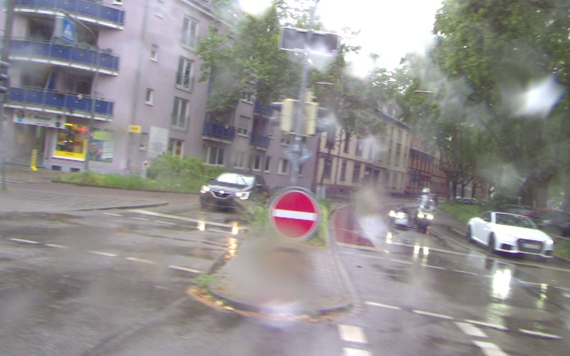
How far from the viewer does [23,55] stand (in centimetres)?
1088

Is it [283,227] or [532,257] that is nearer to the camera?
[283,227]

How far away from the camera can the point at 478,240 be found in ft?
50.0

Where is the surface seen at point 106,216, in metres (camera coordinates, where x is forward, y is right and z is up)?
(11.69, -4.36, -0.92)

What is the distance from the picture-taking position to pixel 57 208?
11.9m

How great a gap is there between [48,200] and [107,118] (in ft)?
55.2

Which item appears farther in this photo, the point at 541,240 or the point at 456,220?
the point at 456,220

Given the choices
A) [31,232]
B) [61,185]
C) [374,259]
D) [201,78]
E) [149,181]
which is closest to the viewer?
[374,259]

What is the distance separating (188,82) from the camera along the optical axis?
3256 cm

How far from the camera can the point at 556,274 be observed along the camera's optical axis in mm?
10908

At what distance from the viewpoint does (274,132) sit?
41972 millimetres

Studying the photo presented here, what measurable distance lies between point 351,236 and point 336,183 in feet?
2.24

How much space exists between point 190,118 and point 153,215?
21.0 meters

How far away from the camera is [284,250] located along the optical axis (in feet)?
27.0

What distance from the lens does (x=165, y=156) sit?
83.9 feet

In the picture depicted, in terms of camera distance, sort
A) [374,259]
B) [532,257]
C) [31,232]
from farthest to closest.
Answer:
[532,257] > [31,232] > [374,259]

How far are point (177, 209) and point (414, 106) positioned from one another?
32.5 m

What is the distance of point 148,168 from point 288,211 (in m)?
21.2

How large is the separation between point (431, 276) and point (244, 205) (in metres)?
4.76

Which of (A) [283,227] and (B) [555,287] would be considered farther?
(B) [555,287]

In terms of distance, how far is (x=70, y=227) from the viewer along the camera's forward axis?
30.9 feet

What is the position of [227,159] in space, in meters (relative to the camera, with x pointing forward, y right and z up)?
(36.87, -4.54, 1.46)

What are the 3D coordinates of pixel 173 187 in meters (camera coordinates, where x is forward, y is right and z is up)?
(22.57, -5.33, -0.46)
